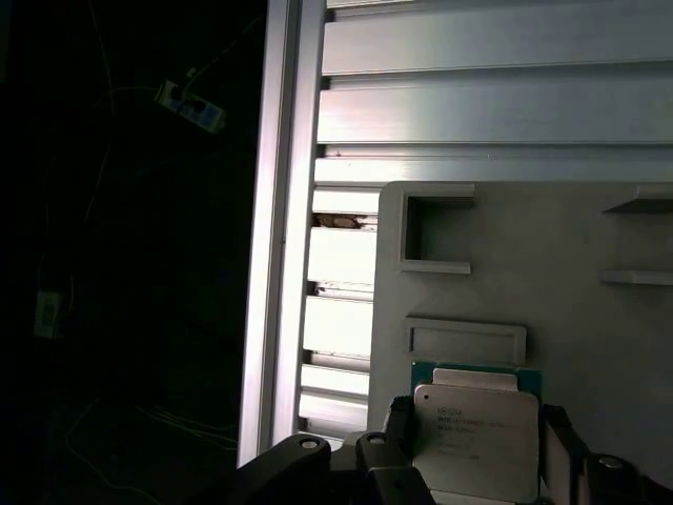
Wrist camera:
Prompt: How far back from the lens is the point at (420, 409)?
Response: 150 mm

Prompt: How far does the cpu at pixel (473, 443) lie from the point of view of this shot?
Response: 146 mm

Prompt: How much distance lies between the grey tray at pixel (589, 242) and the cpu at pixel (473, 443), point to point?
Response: 115 mm

